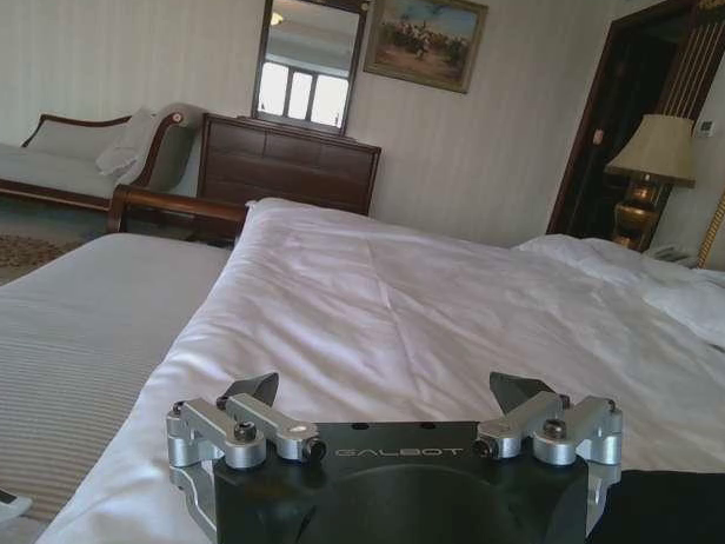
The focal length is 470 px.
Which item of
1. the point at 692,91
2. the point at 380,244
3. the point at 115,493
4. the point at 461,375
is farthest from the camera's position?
the point at 692,91

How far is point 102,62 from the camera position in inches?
125.06

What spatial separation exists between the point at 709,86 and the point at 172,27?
129.42 inches

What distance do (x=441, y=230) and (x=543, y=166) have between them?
0.940m

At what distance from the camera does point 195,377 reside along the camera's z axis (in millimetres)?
494

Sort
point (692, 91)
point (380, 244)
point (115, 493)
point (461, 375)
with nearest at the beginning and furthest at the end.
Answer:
point (115, 493)
point (461, 375)
point (380, 244)
point (692, 91)

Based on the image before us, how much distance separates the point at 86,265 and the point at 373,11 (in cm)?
285.0

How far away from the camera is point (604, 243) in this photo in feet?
6.197

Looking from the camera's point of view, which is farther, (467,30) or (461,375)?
(467,30)

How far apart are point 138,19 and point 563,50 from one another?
3.033 meters

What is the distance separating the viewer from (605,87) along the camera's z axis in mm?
3435

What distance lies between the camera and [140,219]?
315.1 centimetres

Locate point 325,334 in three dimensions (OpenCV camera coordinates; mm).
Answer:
(-52, 89, 656)

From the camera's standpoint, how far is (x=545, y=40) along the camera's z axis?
343.0 centimetres

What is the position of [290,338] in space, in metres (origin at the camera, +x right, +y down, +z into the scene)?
(-0.098, 0.090, 0.629)

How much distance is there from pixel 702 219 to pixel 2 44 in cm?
437.3

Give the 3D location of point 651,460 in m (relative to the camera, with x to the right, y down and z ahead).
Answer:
(0.330, 0.216, 0.527)

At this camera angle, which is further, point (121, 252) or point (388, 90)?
point (388, 90)

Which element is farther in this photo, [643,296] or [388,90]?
[388,90]

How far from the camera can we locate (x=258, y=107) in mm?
3308

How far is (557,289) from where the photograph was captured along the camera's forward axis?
3.735 feet

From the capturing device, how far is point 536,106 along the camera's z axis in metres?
3.558

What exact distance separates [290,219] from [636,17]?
3.160m
